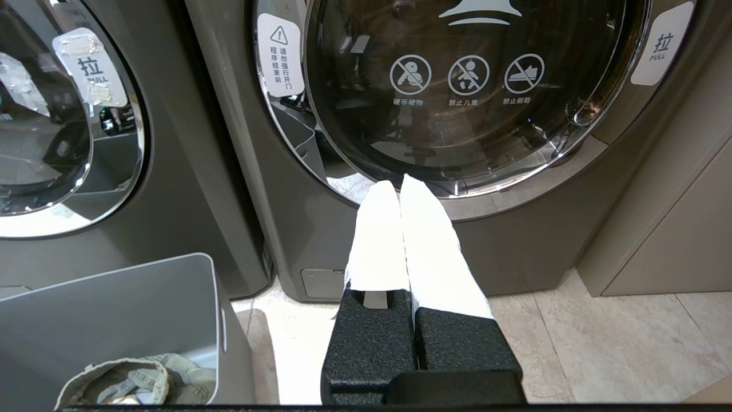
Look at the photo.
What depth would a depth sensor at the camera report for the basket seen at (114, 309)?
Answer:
68.8 centimetres.
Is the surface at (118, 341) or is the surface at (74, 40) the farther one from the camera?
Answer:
The surface at (118, 341).
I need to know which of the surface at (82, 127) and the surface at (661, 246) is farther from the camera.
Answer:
The surface at (661, 246).
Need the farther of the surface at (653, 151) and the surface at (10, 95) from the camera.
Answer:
The surface at (653, 151).
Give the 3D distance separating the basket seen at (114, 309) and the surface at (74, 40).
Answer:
47.7 centimetres.
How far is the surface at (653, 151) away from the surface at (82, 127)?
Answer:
92.9 centimetres.
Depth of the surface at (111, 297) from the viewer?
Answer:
67.3 centimetres.
